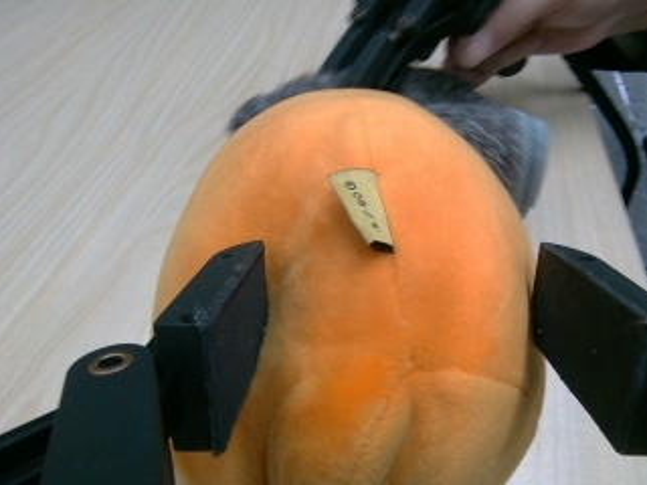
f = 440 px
(1) Point (x=474, y=322) is how far from the camera? Round it. Use a full sentence.
Solution: Relative to the camera, point (x=474, y=322) sits at a depth of 3 inches.
(2) point (x=85, y=142) vs the small paper tag at pixel (x=362, y=207), which is further away
Use a full sentence.
Solution: Between point (x=85, y=142) and the small paper tag at pixel (x=362, y=207), the object deeper in the scene is point (x=85, y=142).
(3) Looking at this photo, what's the depth of the plush at pixel (x=358, y=324)? Round it. Use a full sentence.
Solution: In this image, the depth of the plush at pixel (x=358, y=324) is roughly 3 inches.
